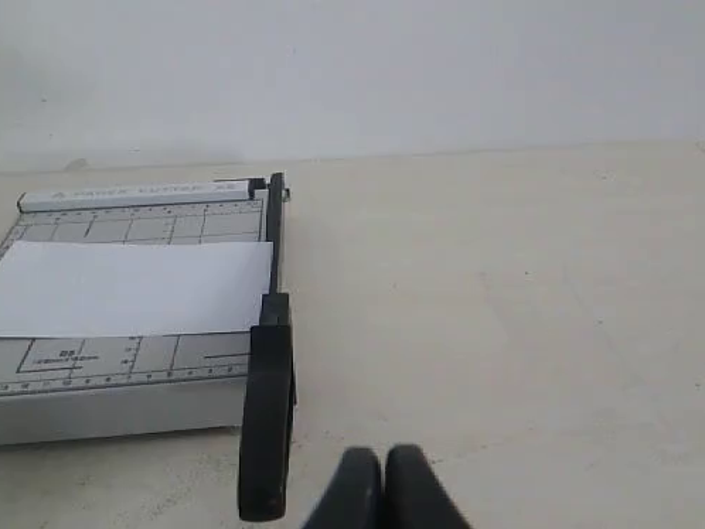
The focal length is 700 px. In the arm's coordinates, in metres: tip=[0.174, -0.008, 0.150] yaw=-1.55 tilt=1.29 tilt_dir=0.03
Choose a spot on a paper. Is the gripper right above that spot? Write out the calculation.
Paper: at (122, 287)
Spot straight below the gripper: below the picture
Error right in the picture ≈ -0.162 m
Error up in the picture ≈ 0.275 m
Picture right, in the arm's axes = (cos(yaw), sin(yaw)) = (cos(-1.55), sin(-1.55)) = (0.021, -1.000)
Picture up, in the arm's axes = (-sin(yaw), cos(yaw)) = (1.000, 0.021)
Move = error right · picture right + error up · picture up = -0.162 · (0.021, -1.000) + 0.275 · (1.000, 0.021) = (0.272, 0.168) m
New position = tip + move = (0.174, -0.008) + (0.272, 0.168) = (0.446, 0.160) m
Length of the move = √(0.272² + 0.168²) = 0.320 m
Lined up (within 0.02 m)? 0.320 ≥ 0.02, so no
